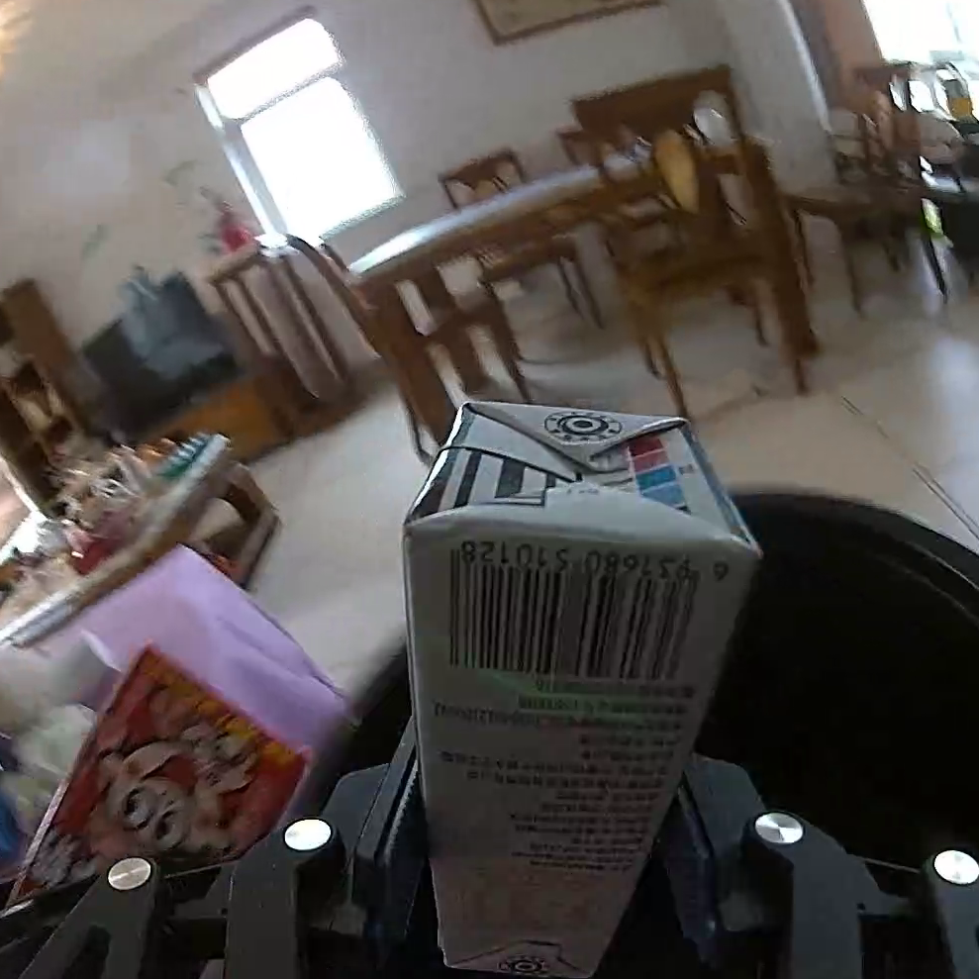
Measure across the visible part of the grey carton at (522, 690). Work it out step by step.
Real size ≈ 3.8 cm
Endpoints: (410, 678), (706, 710)
Size in the image = √((706 - 410)² + (710 - 678)²) = 298 px
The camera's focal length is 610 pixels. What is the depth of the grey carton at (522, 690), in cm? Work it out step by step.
Distance from the camera = focal length × real size / size in the image = 610 × 3.8 / 298 = 7.8 cm
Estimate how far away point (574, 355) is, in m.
2.381
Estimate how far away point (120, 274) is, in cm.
270.7
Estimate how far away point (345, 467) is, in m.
2.434
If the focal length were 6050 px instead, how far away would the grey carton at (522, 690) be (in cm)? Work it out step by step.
Distance from the camera = focal length × real size / size in the image = 6050 × 3.8 / 298 = 77.1 cm
